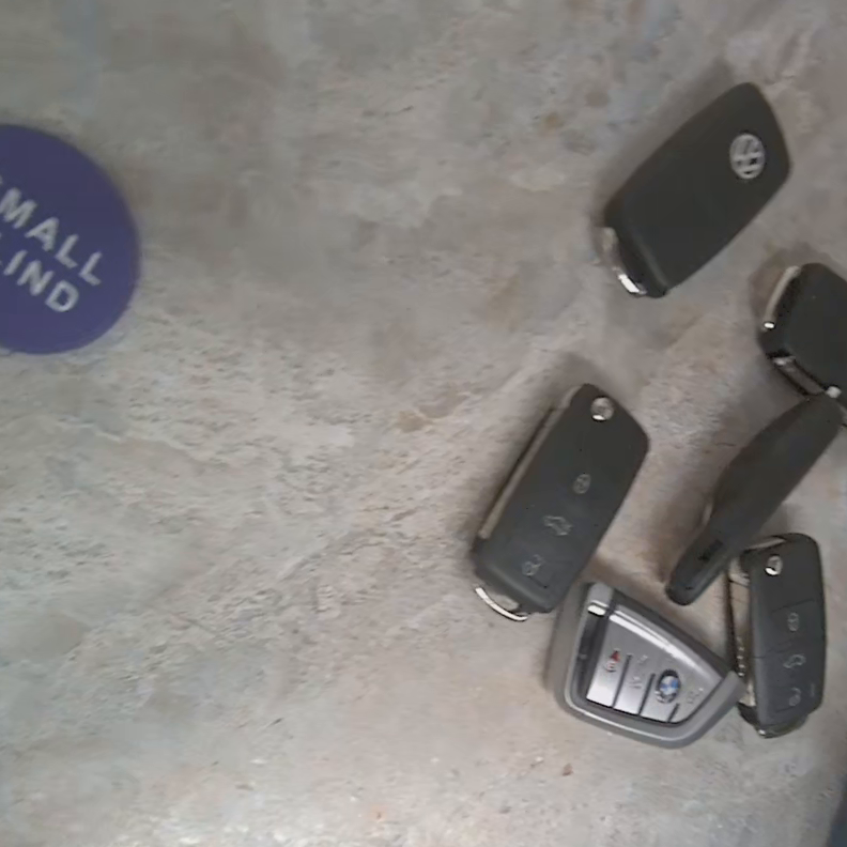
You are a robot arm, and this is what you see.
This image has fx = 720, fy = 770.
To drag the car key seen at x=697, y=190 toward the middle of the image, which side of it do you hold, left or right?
left
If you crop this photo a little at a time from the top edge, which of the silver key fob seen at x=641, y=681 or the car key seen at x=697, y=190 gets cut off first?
the car key
